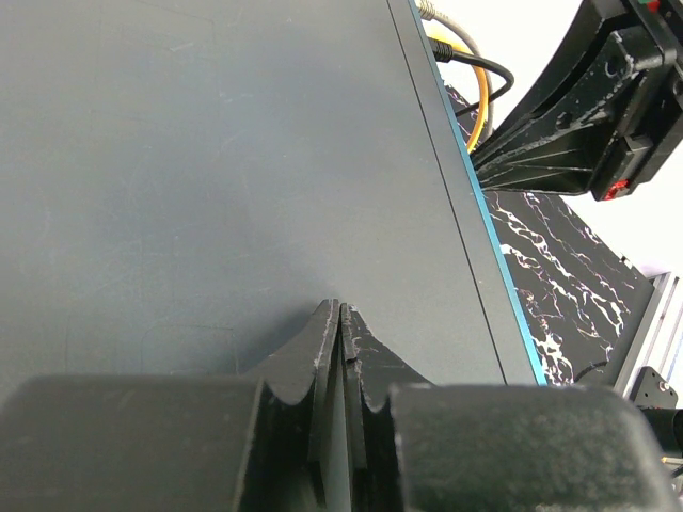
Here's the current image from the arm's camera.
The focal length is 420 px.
Estimate the distance between the camera and the point at <374, 107>. Measure in metres.
Answer: Roughly 0.208 m.
From this vantage point, how far off is the point at <112, 62>, in metres?
Answer: Roughly 0.169 m.
Figure out the depth difference between the point at <523, 115> and the closer point at <460, 205>
Measure in metres.
Answer: Roughly 0.033 m.
what depth is the point at <249, 305> at
Measure in metres.
Answer: Roughly 0.147 m.
Let me check the distance from the point at <644, 370> to the point at <88, 50>. Measure in metres.
Answer: Roughly 0.785 m.
